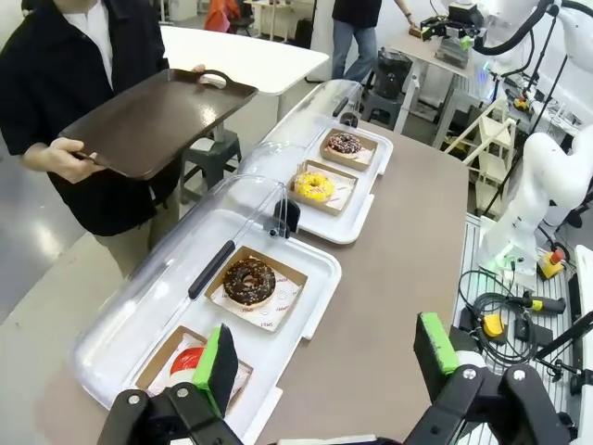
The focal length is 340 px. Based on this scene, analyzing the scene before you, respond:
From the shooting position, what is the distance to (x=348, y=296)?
62.4 cm

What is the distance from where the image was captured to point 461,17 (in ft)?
1.857

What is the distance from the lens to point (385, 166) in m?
0.906

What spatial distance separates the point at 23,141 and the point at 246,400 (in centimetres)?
65.1

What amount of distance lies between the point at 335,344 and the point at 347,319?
0.182ft

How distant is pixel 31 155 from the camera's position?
521 mm

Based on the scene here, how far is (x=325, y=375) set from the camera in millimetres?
518

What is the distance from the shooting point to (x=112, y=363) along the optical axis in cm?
32.8

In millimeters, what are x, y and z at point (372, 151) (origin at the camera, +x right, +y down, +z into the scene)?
(215, -211, 914)

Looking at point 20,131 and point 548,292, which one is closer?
point 20,131

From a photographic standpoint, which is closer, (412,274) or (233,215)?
(233,215)

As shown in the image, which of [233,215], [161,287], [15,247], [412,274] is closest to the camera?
[161,287]

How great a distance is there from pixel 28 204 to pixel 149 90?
71.54 inches

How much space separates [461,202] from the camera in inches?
33.43

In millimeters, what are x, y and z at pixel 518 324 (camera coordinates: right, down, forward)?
(612, 269, 757)

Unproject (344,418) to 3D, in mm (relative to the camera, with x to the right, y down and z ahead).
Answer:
(77, 304, 473)

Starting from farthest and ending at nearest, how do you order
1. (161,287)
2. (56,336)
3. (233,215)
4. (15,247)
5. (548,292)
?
(15,247), (56,336), (548,292), (233,215), (161,287)

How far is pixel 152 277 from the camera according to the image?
1.361 ft

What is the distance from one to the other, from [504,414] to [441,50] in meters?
2.261

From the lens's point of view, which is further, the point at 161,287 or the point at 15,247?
the point at 15,247

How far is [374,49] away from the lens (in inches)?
96.80

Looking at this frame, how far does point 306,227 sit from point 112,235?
0.553 m

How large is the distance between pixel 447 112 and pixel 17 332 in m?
2.995
